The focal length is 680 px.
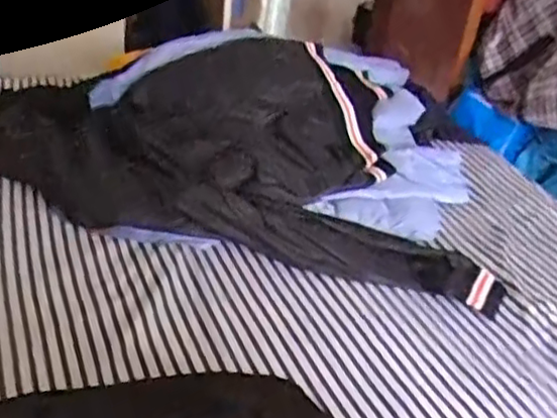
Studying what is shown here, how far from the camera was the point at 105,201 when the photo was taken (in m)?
1.14

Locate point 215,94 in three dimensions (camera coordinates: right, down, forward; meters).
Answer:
(-0.116, -0.210, 1.254)

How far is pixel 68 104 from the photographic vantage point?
1.32 metres

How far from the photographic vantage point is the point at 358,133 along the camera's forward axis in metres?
1.34

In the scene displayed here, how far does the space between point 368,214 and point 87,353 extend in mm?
538

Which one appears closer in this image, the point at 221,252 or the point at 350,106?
the point at 221,252

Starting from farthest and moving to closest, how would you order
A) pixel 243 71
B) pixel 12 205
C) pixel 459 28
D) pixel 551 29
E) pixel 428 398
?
1. pixel 459 28
2. pixel 551 29
3. pixel 243 71
4. pixel 12 205
5. pixel 428 398

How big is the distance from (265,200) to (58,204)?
36.0cm

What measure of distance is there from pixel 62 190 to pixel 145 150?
0.16 metres

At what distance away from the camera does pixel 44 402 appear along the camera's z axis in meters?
0.64

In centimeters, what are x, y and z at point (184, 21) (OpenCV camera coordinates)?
(-28.5, -56.6, 206.2)

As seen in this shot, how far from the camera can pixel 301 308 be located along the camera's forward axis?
103.5 cm

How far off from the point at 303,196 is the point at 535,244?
1.361 feet

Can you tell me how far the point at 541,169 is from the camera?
2136 mm

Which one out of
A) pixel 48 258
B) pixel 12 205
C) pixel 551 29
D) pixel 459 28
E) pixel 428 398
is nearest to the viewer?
pixel 428 398

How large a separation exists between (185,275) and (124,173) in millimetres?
235

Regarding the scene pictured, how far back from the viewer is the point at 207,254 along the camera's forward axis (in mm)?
1091

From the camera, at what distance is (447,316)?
103.2 centimetres

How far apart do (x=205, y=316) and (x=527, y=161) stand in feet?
4.96

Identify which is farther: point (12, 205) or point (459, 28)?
point (459, 28)

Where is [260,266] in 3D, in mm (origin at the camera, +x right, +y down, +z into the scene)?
(-28, 89, 1072)

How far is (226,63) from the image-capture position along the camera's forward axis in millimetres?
1281
